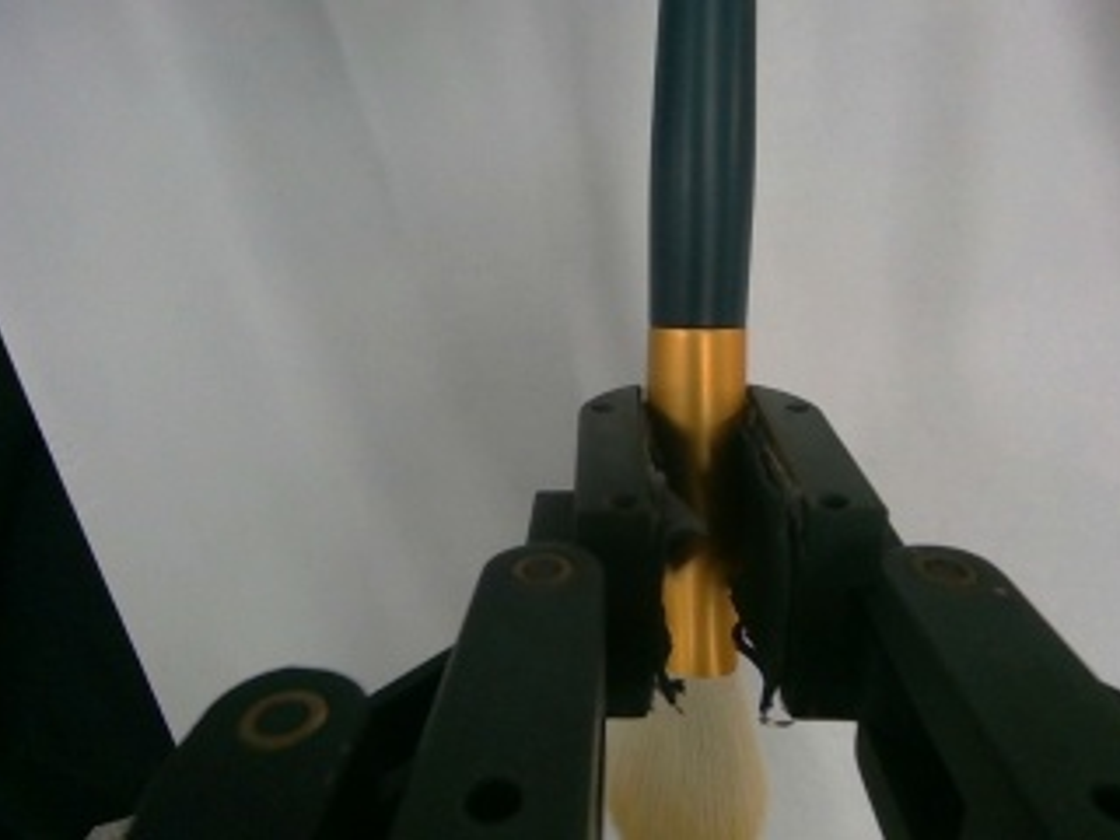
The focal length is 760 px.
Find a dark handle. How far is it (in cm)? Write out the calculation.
Pixel: (691, 264)
Edges: (652, 164), (750, 164)
Apparent size = 750 - 652 = 98 px
Actual size ≈ 1.2 cm
Distance = focal length * actual size / apparent size = 760 * 1.2 / 98 = 9.3 cm
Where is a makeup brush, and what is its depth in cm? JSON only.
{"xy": [687, 778], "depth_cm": 10.4}
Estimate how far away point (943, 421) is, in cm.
16.9
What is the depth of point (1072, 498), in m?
0.169
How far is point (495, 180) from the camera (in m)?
0.170
